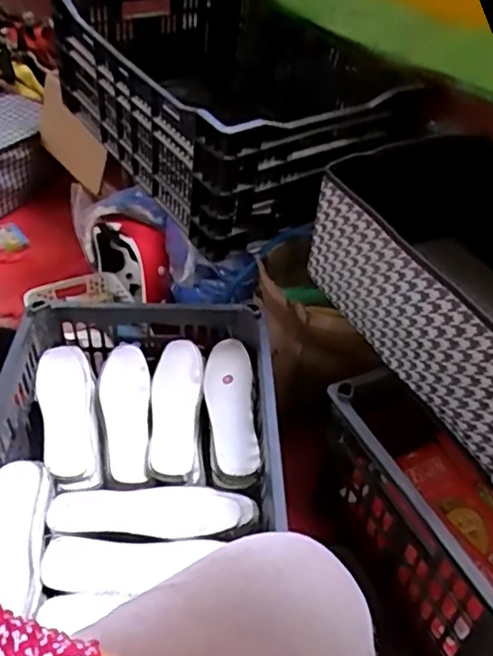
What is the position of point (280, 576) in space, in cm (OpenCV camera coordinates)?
(2.0, 14.9, 36.1)

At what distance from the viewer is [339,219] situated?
782mm

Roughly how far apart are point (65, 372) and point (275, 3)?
34.32 inches

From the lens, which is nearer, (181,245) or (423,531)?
(423,531)

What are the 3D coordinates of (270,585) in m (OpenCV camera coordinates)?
(0.014, 0.151, 0.355)

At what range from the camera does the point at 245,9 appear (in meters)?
1.245

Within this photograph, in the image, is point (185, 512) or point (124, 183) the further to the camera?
point (124, 183)

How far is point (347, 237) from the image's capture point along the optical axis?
77.9 centimetres

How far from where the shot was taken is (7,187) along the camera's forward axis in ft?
4.852

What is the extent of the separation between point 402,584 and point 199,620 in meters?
0.477

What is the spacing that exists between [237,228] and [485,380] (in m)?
0.449

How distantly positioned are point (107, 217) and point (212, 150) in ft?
1.515

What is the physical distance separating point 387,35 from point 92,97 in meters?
0.575

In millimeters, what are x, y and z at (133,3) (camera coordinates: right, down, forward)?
(-222, -637, 1165)

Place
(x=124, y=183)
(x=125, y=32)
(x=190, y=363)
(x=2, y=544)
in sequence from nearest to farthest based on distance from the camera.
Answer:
(x=2, y=544) < (x=190, y=363) < (x=125, y=32) < (x=124, y=183)

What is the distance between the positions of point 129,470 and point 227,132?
0.456 metres

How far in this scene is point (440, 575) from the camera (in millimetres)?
664

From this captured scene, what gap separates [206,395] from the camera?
2.766 feet

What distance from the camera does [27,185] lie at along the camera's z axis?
151.7cm

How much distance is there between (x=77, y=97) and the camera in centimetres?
116.1

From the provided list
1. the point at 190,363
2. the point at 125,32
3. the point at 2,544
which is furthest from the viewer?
the point at 125,32

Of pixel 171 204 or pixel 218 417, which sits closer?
pixel 218 417

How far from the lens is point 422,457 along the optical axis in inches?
36.45
